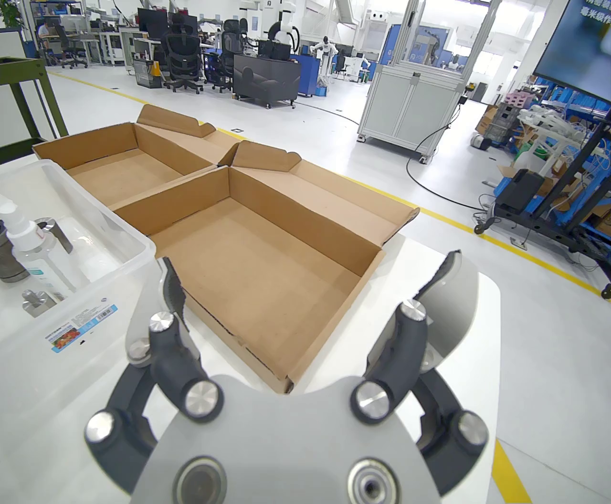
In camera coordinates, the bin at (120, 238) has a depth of 28 centimeters.
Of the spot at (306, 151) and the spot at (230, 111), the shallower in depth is the spot at (306, 151).
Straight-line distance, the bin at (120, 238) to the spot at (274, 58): 407 centimeters.
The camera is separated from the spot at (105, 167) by 51 centimeters.
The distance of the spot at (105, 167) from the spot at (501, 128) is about 421 centimeters.
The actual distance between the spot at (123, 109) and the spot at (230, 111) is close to 126 centimeters.
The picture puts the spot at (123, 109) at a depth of 259 centimeters.
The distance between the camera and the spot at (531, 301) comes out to 119 centimeters.
